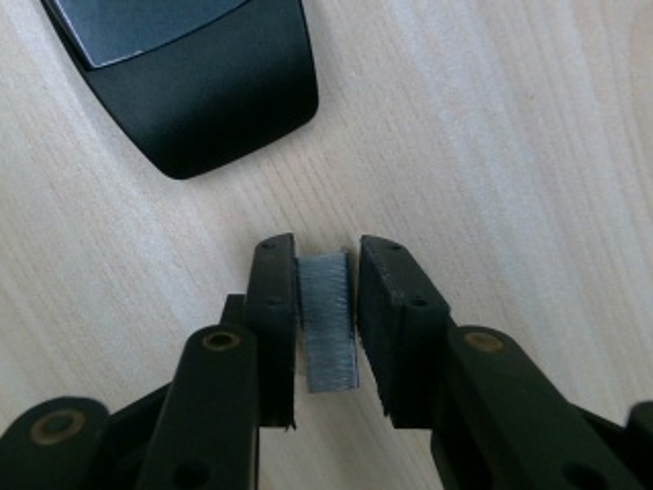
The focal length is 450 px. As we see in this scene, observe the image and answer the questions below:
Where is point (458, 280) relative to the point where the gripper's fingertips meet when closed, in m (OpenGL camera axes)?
(0.035, -0.003, -0.006)

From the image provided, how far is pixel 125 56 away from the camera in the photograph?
86 millimetres

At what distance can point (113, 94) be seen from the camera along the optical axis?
0.288ft

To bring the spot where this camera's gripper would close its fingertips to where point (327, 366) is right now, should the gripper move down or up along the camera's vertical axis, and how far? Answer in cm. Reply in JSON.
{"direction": "down", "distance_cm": 2.0}

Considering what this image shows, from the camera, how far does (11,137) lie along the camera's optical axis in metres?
0.10

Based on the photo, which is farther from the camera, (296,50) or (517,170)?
(517,170)

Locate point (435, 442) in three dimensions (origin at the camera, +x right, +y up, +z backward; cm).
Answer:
(1.8, -3.3, -7.5)

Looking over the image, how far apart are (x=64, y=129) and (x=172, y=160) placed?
31 millimetres

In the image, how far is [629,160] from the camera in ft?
0.39

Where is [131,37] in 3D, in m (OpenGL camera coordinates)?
(-0.039, 0.042, -0.086)

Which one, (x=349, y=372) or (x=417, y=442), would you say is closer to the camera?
(x=349, y=372)

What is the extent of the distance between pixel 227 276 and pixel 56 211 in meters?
0.04

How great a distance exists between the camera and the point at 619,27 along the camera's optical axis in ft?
0.37

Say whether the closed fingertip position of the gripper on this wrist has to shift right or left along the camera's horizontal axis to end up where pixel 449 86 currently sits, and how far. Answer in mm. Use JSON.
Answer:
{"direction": "right", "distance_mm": 31}

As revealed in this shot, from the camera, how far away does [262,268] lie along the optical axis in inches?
3.19

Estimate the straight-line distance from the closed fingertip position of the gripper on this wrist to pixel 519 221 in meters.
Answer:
0.05

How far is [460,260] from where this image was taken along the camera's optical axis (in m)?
0.12

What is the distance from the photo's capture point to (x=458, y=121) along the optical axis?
11.2 cm

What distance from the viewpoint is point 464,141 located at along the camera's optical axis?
4.45 inches

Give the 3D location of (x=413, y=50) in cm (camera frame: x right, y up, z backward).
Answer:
(2.1, 4.7, -10.8)

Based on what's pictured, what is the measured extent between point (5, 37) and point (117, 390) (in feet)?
0.30

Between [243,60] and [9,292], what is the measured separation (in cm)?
8.3

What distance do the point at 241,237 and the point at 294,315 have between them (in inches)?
1.67

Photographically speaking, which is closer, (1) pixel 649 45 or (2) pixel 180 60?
(2) pixel 180 60

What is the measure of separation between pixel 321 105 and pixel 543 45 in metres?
0.06
